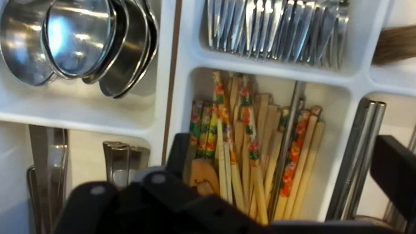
Query: The point at [379, 112] further away than the point at [37, 19]? (Y/N)
Result: Y
Query: The point at [18, 196] further away than the point at [120, 38]? (Y/N)
Result: Y
Query: Depth of the dark chopstick near [283, 145] from the viewer? Reply in plain English.
Result: Its depth is about 27.1 centimetres.
Query: Along the viewing direction, how far away is the point at [390, 104]? Reply in plain English.
Result: It's roughly 26.8 centimetres from the lens.
Query: What distance separates the point at [365, 159] from the camera? Reply in plain English.
Result: The point at [365, 159] sits about 28.1 centimetres away.
Query: Estimate how far from the lens the point at [202, 128] is. Reply in plain English.
Result: It's about 26.9 centimetres away.
